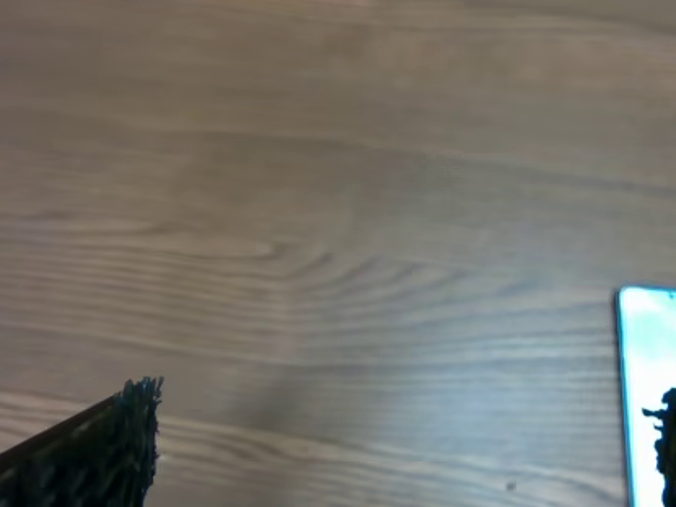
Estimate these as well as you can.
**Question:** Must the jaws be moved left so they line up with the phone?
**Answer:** No.

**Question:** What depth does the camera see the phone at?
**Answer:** 36 cm.

